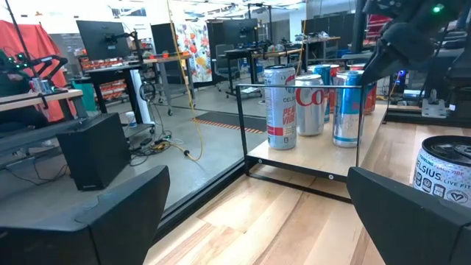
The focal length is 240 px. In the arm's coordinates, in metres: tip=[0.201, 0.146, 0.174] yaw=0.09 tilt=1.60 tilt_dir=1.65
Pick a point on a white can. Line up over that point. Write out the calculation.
White can: at (447, 173)
Spot straight below the gripper: below the picture
Error right in the picture ≈ 0.175 m
Error up in the picture ≈ 0.097 m
Picture right, in the arm's axes = (cos(yaw), sin(yaw)) = (cos(0.09), sin(0.09)) = (0.996, 0.090)
Picture up, in the arm's axes = (-sin(yaw), cos(yaw)) = (-0.090, 0.996)
Move = error right × picture right + error up × picture up = 0.175 × (0.996, 0.090) + 0.097 × (-0.090, 0.996) = (0.166, 0.112) m
New position = tip + move = (0.201, 0.146) + (0.166, 0.112) = (0.367, 0.258) m
Distance to move = √(0.166² + 0.112²) = 0.200 m
Lined up before the move (within 0.02 m)? 0.200 ≥ 0.02, so no
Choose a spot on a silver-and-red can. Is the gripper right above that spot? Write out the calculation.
Silver-and-red can: at (278, 73)
Spot straight below the gripper: below the picture
Error right in the picture ≈ 0.066 m
Error up in the picture ≈ 0.344 m
Picture right, in the arm's axes = (cos(yaw), sin(yaw)) = (cos(0.09), sin(0.09)) = (0.996, 0.090)
Picture up, in the arm's axes = (-sin(yaw), cos(yaw)) = (-0.090, 0.996)
Move = error right × picture right + error up × picture up = 0.066 × (0.996, 0.090) + 0.344 × (-0.090, 0.996) = (0.035, 0.349) m
New position = tip + move = (0.201, 0.146) + (0.035, 0.349) = (0.236, 0.495) m
Distance to move = √(0.035² + 0.349²) = 0.351 m
Lined up (within 0.02 m)? 0.351 ≥ 0.02, so no
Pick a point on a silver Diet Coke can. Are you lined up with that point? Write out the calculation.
Silver Diet Coke can: at (310, 96)
Spot straight below the gripper: below the picture
Error right in the picture ≈ 0.133 m
Error up in the picture ≈ 0.387 m
Picture right, in the arm's axes = (cos(yaw), sin(yaw)) = (cos(0.09), sin(0.09)) = (0.996, 0.090)
Picture up, in the arm's axes = (-sin(yaw), cos(yaw)) = (-0.090, 0.996)
Move = error right × picture right + error up × picture up = 0.133 × (0.996, 0.090) + 0.387 × (-0.090, 0.996) = (0.098, 0.397) m
New position = tip + move = (0.201, 0.146) + (0.098, 0.397) = (0.299, 0.543) m
Distance to move = √(0.098² + 0.397²) = 0.409 m
Lined up (within 0.02 m)? 0.409 ≥ 0.02, so no
